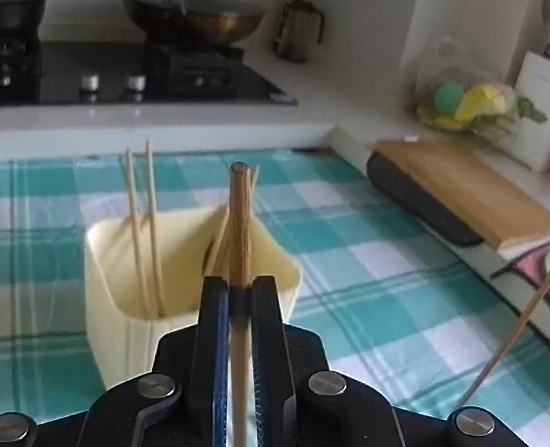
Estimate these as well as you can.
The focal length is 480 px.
<question>So which is further, the spot at pixel <345, 279> or the spot at pixel <55, 89>?</question>
<answer>spot at pixel <55, 89></answer>
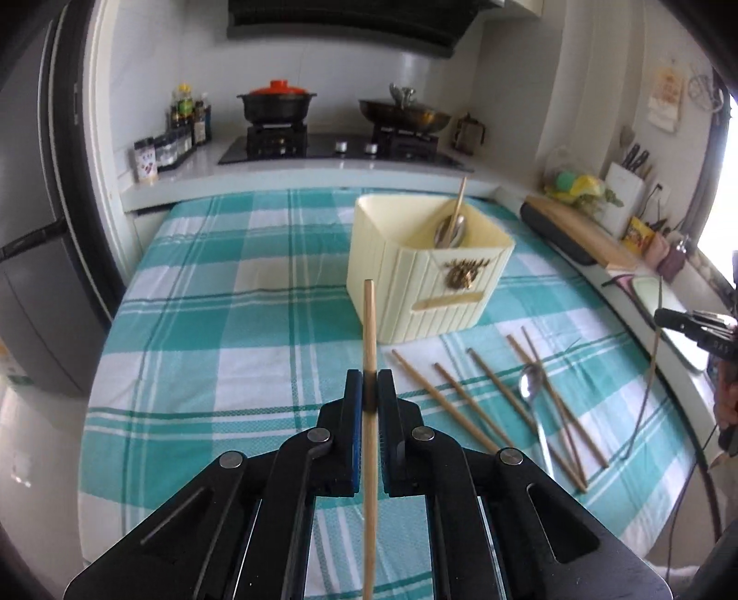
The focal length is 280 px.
<question>So which is further, the spot at pixel <419, 234> or the spot at pixel <330, 388>?</question>
<answer>spot at pixel <419, 234></answer>
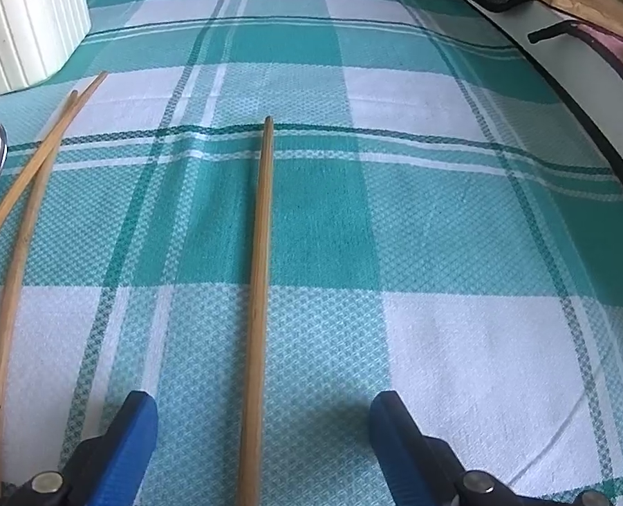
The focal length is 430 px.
<question>So which is further, the spot at pixel <249, 447> or the spot at pixel <604, 310>?</question>
<answer>spot at pixel <604, 310></answer>
